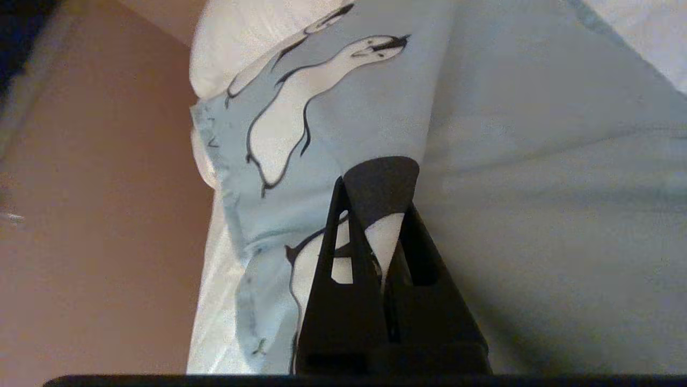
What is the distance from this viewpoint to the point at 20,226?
4.375 ft

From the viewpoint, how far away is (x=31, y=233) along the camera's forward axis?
1350 mm

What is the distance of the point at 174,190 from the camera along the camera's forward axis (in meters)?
1.869

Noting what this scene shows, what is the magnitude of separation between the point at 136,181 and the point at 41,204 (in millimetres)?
392

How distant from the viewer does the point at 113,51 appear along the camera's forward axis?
186.0cm

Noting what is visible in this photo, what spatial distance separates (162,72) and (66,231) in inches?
42.36

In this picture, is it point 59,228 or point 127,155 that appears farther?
point 127,155

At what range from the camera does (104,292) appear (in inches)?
58.01

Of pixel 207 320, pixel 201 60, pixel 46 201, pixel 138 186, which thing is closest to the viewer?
pixel 207 320

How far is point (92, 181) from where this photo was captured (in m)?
1.577

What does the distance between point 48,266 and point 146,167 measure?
0.621 metres

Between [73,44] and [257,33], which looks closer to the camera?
[257,33]

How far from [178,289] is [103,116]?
93.5cm

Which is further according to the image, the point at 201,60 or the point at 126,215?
the point at 126,215

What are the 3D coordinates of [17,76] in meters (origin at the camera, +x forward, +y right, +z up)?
(1.488, -1.408, 0.516)

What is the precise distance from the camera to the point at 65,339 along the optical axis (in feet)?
4.347

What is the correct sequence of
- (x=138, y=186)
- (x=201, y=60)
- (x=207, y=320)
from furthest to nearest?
(x=138, y=186)
(x=201, y=60)
(x=207, y=320)

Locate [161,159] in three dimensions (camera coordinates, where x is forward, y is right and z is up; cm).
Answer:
(186.6, -99.0, 19.4)

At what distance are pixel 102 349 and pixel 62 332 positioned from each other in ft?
0.520

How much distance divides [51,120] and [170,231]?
27.80 inches

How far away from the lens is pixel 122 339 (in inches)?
57.68

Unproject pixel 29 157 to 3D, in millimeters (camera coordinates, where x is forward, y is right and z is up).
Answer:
(1425, -1305, 158)

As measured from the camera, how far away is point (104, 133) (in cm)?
168.6
